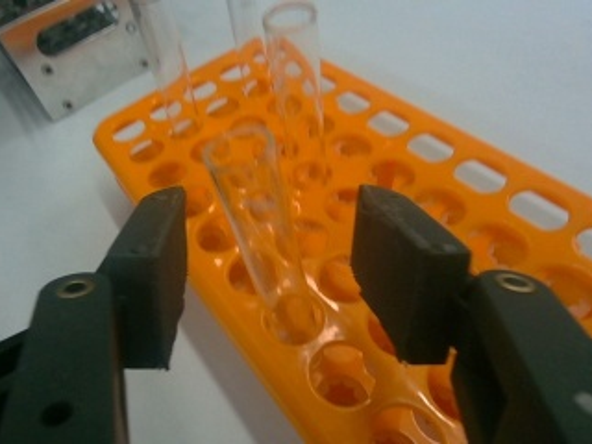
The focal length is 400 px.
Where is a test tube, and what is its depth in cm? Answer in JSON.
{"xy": [167, 65], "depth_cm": 16.4}
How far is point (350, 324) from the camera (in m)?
0.125
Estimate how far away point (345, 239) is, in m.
0.144
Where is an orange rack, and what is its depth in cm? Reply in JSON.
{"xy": [537, 230], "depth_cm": 13.2}
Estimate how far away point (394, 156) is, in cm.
16.3
